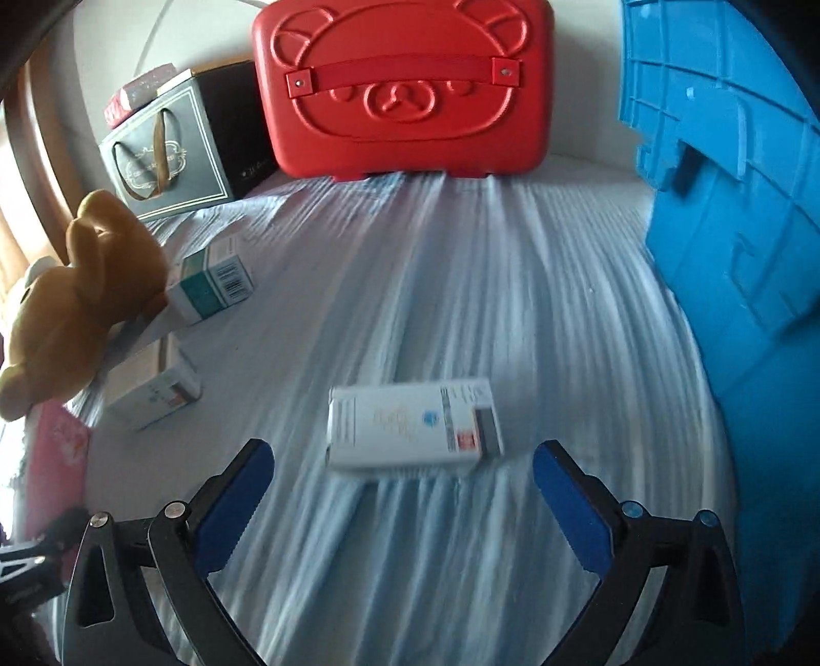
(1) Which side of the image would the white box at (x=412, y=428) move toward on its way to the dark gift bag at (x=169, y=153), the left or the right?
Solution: left
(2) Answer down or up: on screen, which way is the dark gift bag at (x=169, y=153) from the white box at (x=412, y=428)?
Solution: up
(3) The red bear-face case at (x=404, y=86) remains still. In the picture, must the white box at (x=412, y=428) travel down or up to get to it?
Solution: up
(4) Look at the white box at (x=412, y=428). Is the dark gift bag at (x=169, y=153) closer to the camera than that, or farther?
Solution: farther
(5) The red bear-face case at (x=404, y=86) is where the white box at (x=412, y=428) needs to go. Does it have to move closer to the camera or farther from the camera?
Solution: farther
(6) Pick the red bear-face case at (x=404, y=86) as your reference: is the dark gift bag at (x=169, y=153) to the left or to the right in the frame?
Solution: left
